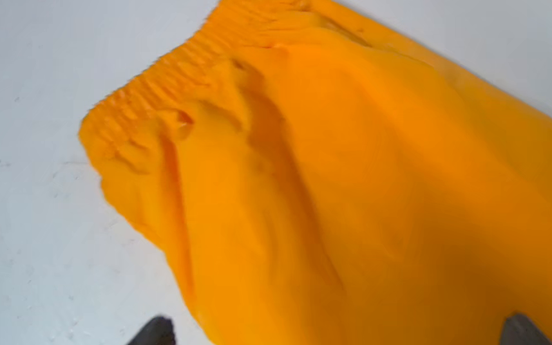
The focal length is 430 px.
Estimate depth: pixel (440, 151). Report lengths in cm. 25 cm
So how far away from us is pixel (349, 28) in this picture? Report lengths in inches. 12 in
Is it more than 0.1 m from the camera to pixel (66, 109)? yes
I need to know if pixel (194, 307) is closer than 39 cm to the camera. yes
